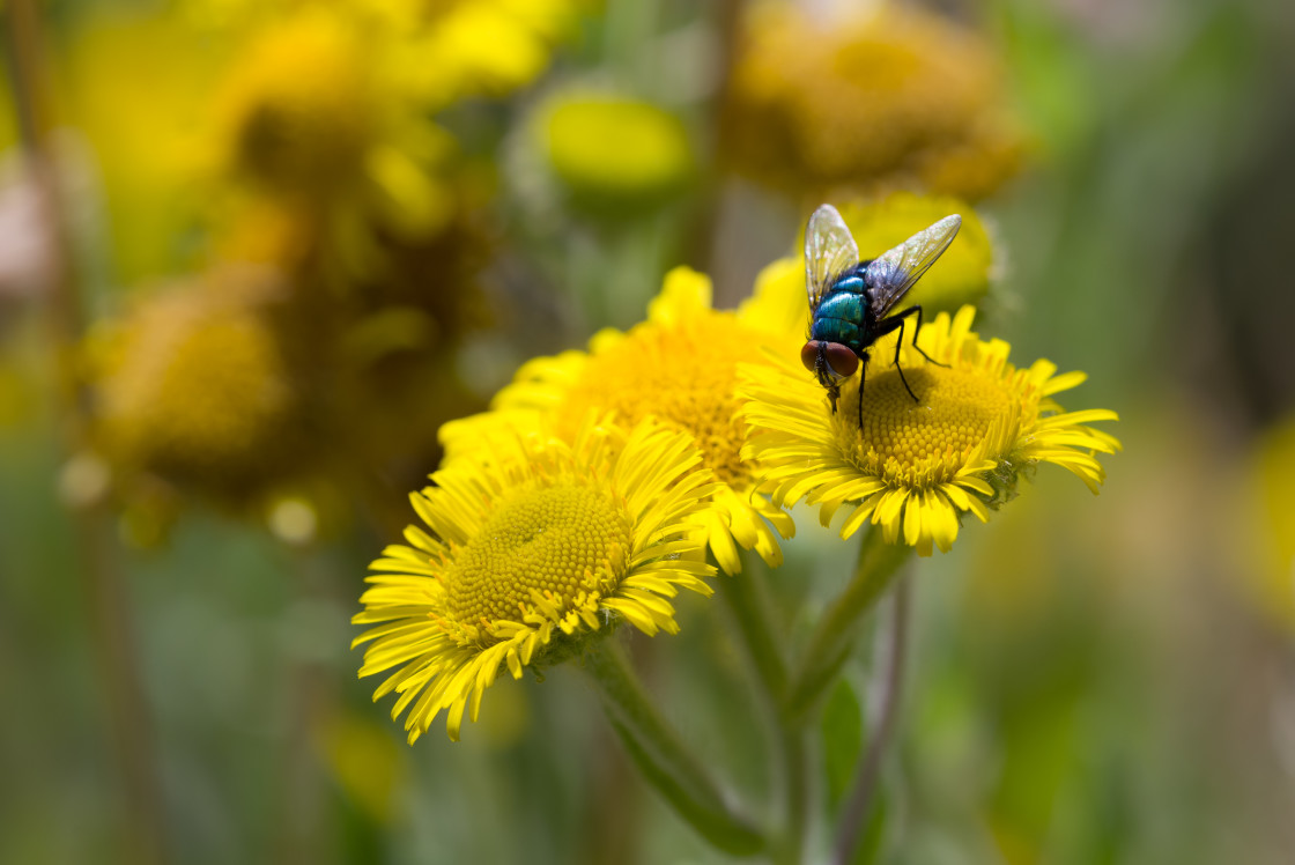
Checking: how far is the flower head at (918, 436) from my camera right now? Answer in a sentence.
From the viewpoint of this photo, the flower head at (918, 436) is 92 mm away.
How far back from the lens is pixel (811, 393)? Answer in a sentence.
The image puts pixel (811, 393) at a depth of 96 mm.
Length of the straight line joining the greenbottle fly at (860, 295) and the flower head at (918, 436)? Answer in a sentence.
The segment joining the greenbottle fly at (860, 295) and the flower head at (918, 436) has a length of 10 mm.
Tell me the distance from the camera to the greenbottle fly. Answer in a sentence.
The distance from the camera to the greenbottle fly is 98 mm.
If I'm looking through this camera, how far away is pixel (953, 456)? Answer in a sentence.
The image puts pixel (953, 456) at a depth of 91 mm.
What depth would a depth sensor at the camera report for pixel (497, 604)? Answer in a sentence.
The distance from the camera to pixel (497, 604) is 91 mm.
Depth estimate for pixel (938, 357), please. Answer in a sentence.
Pixel (938, 357) sits 98 mm from the camera.
